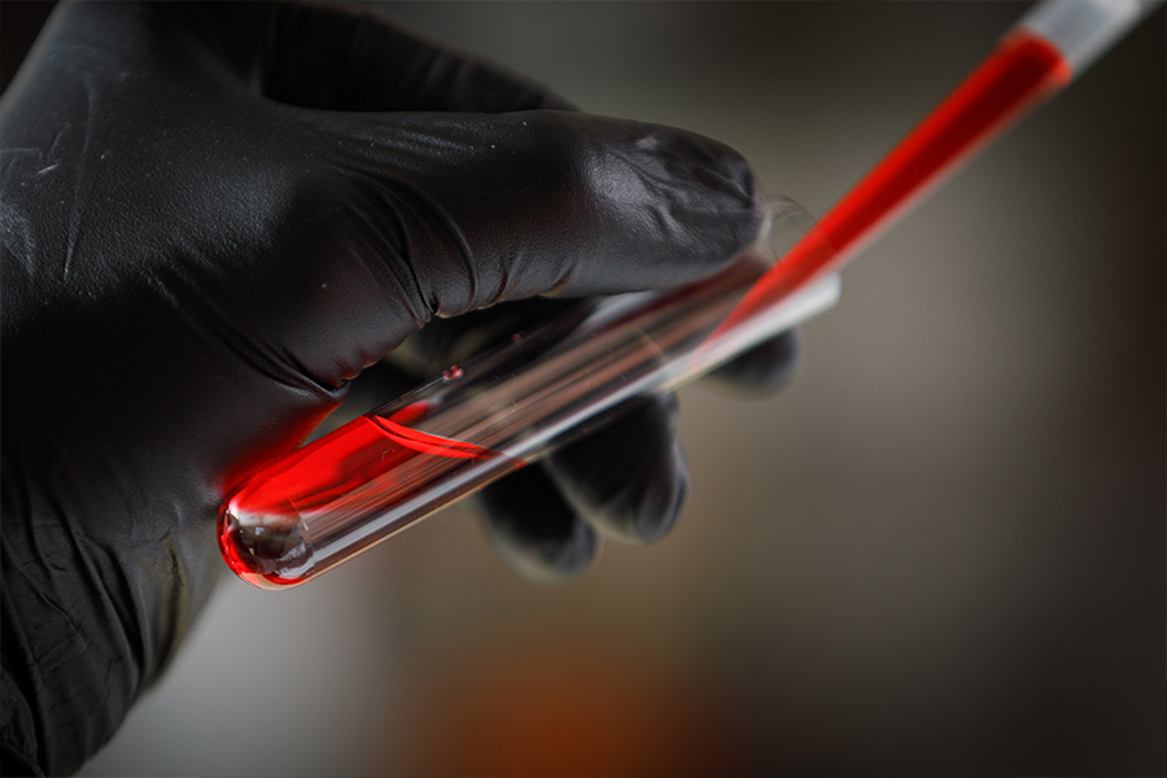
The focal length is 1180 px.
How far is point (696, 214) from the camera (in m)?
0.165
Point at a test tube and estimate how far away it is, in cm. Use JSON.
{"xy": [498, 416], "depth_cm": 16.2}
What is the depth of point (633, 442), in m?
0.205
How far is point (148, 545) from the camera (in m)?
0.157
